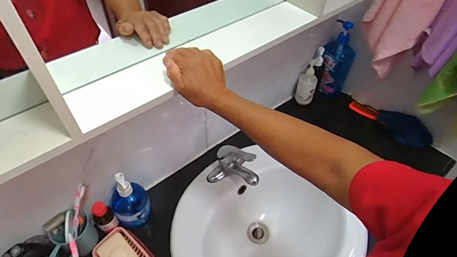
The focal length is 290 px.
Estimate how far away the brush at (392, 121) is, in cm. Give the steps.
Opposite edges: (349, 108), (428, 129)
True size parallel to the image plane ≈ 26.3 cm
Apparent size = sqrt((428 - 349)^2 + (129 - 108)^2) = 82 px
Depth = focal length * true size / apparent size = 290 * 26.3 / 82 = 93.0 cm
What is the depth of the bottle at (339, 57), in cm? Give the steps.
Opposite edges: (341, 20), (332, 95)
True size parallel to the image plane ≈ 24.9 cm
Apparent size = sqrt((341 - 332)^2 + (95 - 20)^2) = 76 px
Depth = focal length * true size / apparent size = 290 * 24.9 / 76 = 95.0 cm
